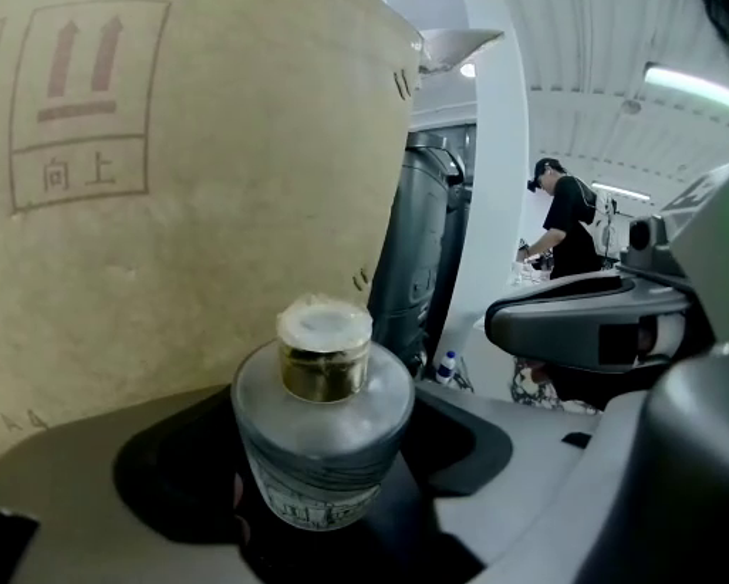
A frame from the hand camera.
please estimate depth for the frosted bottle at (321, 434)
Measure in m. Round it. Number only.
0.06

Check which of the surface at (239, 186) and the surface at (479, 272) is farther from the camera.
surface at (479, 272)

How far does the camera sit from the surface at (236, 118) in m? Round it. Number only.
0.05

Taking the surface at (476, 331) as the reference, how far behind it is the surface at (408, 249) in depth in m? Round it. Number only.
0.13

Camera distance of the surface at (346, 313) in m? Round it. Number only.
0.08

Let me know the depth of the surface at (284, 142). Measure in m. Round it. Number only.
0.07

